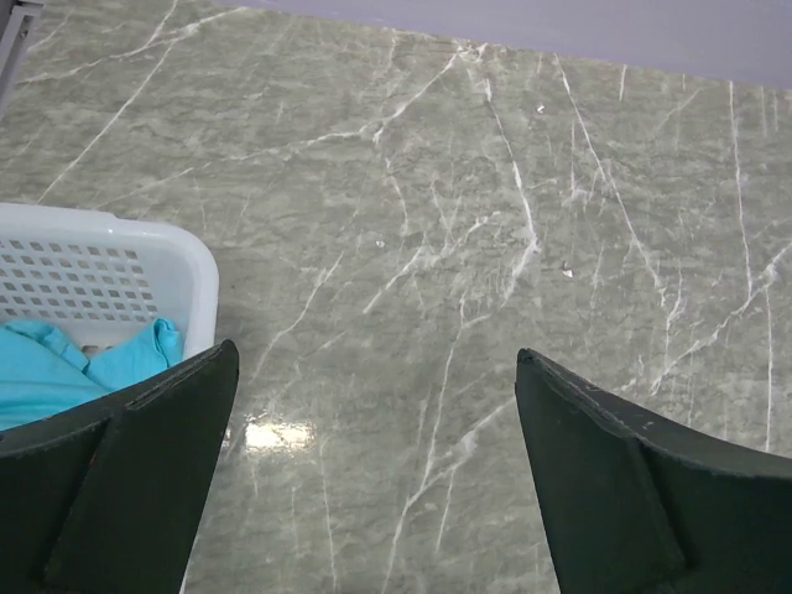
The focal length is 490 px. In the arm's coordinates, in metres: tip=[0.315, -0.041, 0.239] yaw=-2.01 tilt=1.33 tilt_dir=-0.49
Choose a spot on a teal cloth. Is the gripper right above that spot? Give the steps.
Teal cloth: pixel (47, 376)
Going straight down, the gripper lands at: (326, 454)
Gap right in the picture ≈ -0.183 m
Gap up in the picture ≈ 0.036 m
Picture right, in the arm's axes = (cos(yaw), sin(yaw)) = (cos(-2.01), sin(-2.01)) = (-0.425, -0.905)
Picture up, in the arm's axes = (-sin(yaw), cos(yaw)) = (0.905, -0.425)
Move = gap right * picture right + gap up * picture up = -0.183 * (-0.425, -0.905) + 0.036 * (0.905, -0.425) = (0.110, 0.150) m
New position = tip + move = (0.315, -0.041) + (0.110, 0.150) = (0.425, 0.109) m
Distance to move = sqrt(0.110^2 + 0.150^2) = 0.186 m
Lined up (within 0.02 m)? 0.186 >= 0.02, so no
